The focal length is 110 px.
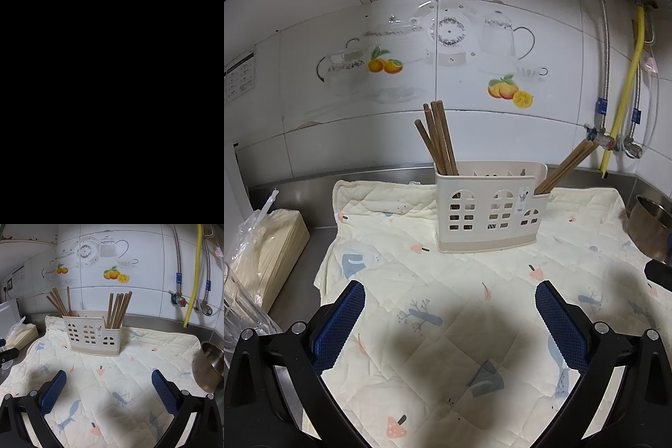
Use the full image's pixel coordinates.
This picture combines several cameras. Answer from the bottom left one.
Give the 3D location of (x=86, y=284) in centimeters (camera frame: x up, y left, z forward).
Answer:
(21.4, 10.3, 39.5)

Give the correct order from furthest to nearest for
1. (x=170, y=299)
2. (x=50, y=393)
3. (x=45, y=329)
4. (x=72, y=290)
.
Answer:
1. (x=45, y=329)
2. (x=72, y=290)
3. (x=170, y=299)
4. (x=50, y=393)

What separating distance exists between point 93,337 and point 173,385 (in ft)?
0.958

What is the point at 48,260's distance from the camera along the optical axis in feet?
1.134

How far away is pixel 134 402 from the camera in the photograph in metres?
0.215

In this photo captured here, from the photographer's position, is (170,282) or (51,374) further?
(170,282)

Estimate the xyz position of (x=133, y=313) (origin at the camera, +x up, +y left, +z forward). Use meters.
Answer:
(0.093, -0.088, 0.418)

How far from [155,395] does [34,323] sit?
70.5 cm

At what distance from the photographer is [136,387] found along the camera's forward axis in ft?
0.829

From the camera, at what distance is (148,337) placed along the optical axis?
40.9cm

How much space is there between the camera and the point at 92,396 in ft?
0.754

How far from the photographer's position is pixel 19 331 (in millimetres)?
411

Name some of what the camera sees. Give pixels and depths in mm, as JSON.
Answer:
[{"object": "quilted cloth", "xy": [126, 362], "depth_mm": 340}]

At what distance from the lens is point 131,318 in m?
0.405

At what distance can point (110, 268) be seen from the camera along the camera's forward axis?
13.55 inches

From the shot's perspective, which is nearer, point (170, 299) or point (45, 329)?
point (170, 299)

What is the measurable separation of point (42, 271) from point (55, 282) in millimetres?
118

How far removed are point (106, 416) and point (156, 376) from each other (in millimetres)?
174
